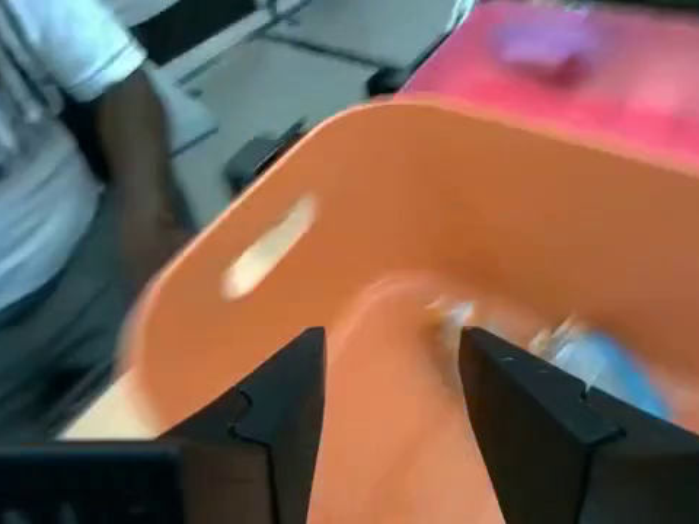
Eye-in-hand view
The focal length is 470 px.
What's the length of the vector from the orange tray at (492, 262) to the spot at (128, 25)?

204.9 cm

distance camera the spot at (178, 265)

17.0 cm

Work out how far the orange tray at (492, 262) is from the camera's viewpoint.

26.4 cm

What depth does the camera see the spot at (606, 207) at?

20.7 cm

